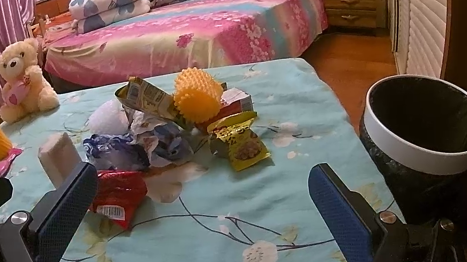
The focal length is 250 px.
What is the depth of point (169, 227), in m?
0.199
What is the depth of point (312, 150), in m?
0.251
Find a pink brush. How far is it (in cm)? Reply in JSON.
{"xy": [0, 169], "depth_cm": 30.2}
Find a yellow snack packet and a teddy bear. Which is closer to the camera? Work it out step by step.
Yellow snack packet: pixel (234, 139), depth ≈ 25.1 cm
Teddy bear: pixel (27, 93), depth ≈ 47.9 cm
Depths: 25.1 < 47.9
Answer: yellow snack packet
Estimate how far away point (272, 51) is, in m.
1.035
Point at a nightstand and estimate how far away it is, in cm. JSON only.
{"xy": [350, 9], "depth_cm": 172.8}
